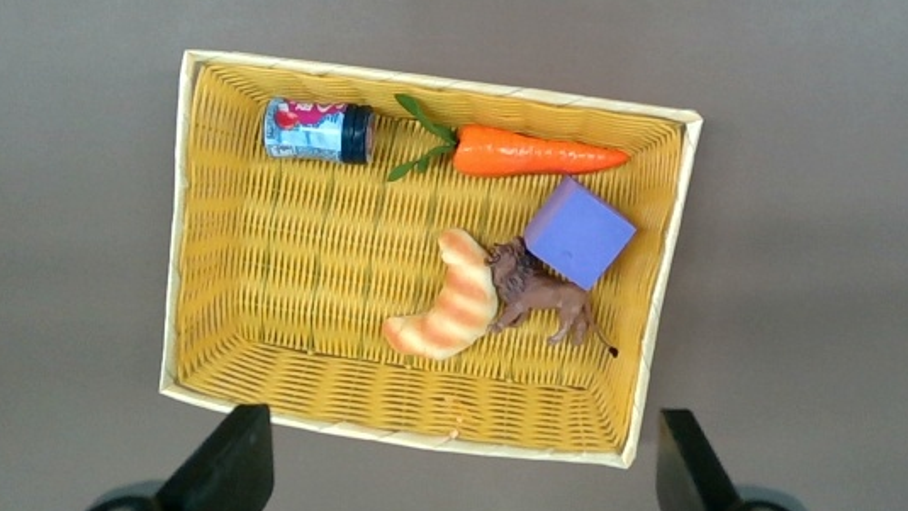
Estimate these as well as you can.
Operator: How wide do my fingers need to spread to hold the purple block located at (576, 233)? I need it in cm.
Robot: 6.6 cm
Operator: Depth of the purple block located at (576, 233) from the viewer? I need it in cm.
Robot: 50.0 cm
